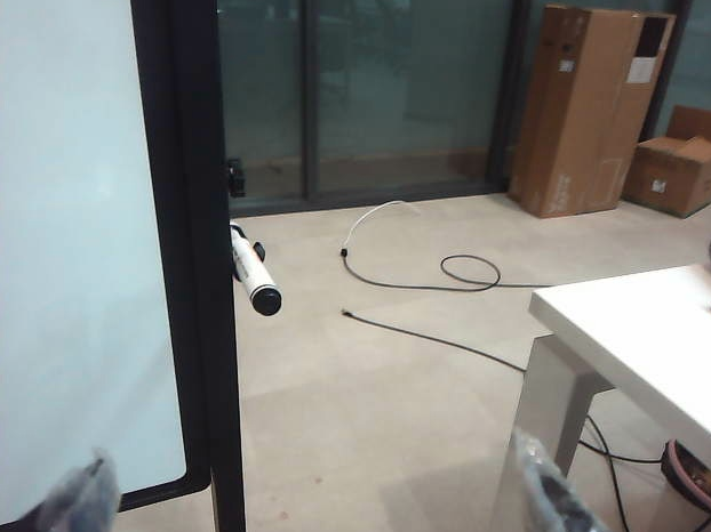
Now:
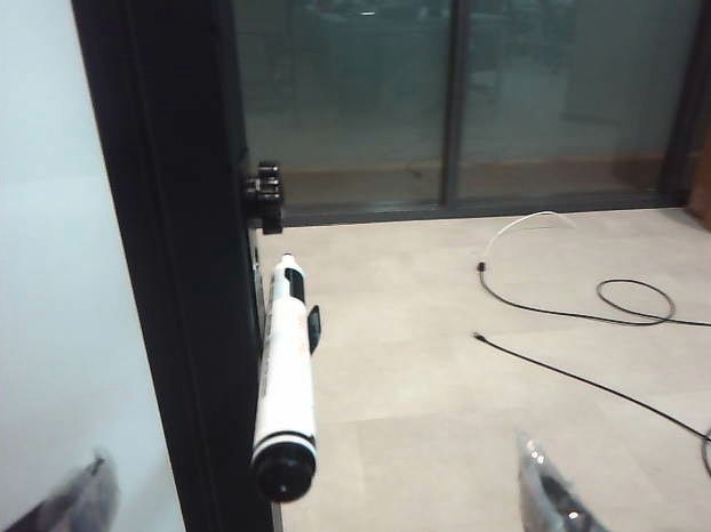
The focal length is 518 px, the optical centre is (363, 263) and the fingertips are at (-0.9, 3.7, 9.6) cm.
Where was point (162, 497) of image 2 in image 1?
[161, 375]
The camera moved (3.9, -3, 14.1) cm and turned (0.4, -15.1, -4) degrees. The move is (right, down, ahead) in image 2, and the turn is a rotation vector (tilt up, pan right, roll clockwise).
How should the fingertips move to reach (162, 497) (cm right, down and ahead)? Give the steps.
In image 1: (161, 375)
Lens distortion: small
Corrected for the turn = (161, 375) rotated by (-0.4, 15.1, 4) degrees = (300, 363)
Shift in x = 300 − 162 = 138 px
Pixels from centre = 300 − 363 = -63 px
Depth = (focal length × move right − pixels from centre × move ahead) ÷ shift = (518 × 3.9 − (-63) × 14.1) ÷ 138 = (2020.2 − (-888.3)) ÷ 138 = 2908.5 ÷ 138 = 21.1 cm
Right of the camera = (x − centre x) × depth ÷ focal length = (162 − 363) × 21.1 ÷ 518 = -8.2 cm
Down from the camera = (y − centre y) × depth ÷ focal length = (497 − 263) × 21.1 ÷ 518 = 9.5 cm
From the fingertips = (right, down, depth) − fingertips = (-8.2, 9.5, 21.1) − (-0.9, 3.7, 9.6) = (-7.3, 5.8, 11.5) cm
Between the fingers? no
